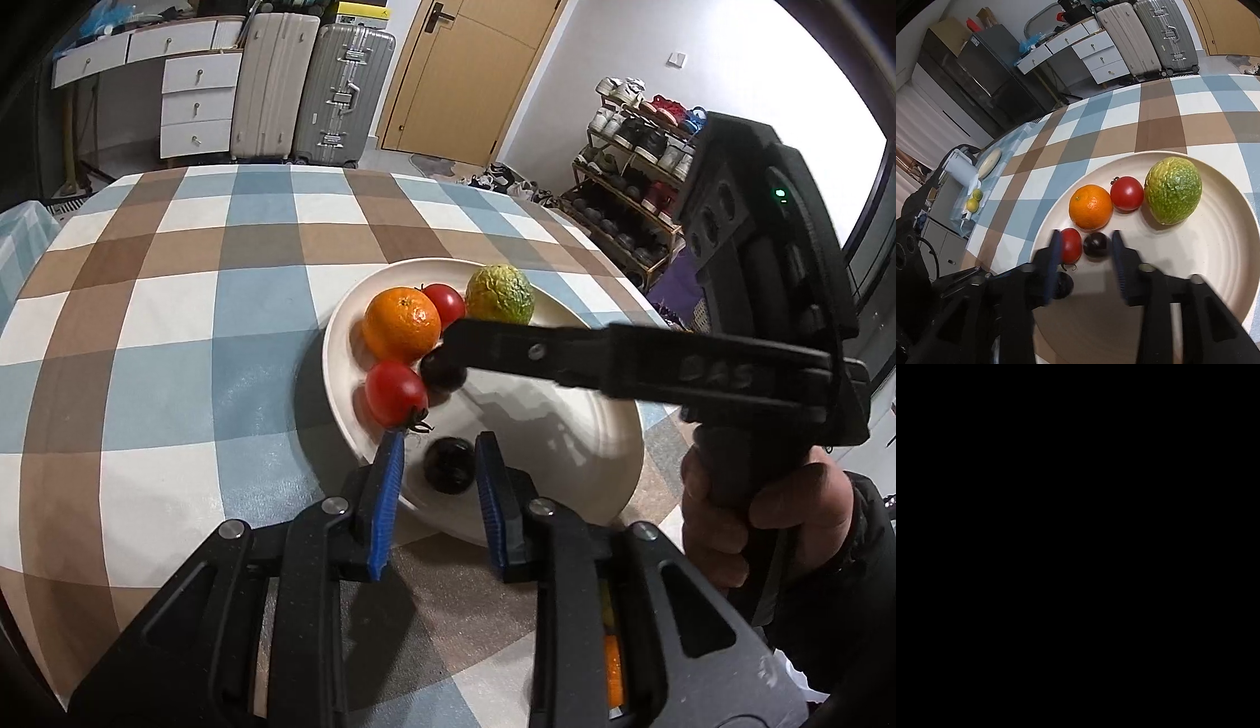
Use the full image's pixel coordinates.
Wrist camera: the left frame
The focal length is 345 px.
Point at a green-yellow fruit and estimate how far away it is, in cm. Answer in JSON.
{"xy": [500, 294], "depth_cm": 20.7}
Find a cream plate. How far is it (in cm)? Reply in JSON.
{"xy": [589, 443], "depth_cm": 19.8}
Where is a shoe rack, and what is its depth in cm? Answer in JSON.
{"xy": [633, 168], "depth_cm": 132.0}
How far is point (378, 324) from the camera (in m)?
0.171
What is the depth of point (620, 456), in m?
0.182
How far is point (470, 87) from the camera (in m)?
1.741
